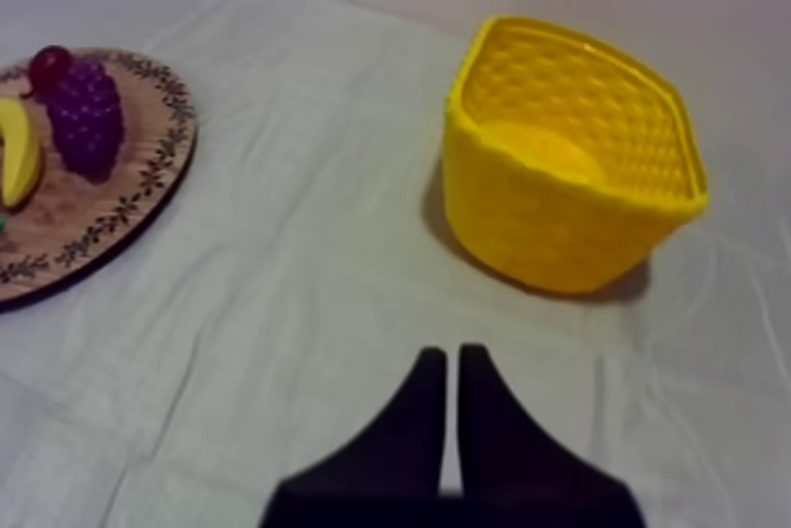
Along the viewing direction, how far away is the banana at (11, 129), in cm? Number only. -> 28.9
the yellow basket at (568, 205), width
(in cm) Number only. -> 15.8
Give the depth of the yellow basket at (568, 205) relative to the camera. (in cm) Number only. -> 30.4
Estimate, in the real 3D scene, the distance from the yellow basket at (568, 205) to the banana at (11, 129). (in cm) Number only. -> 40.4
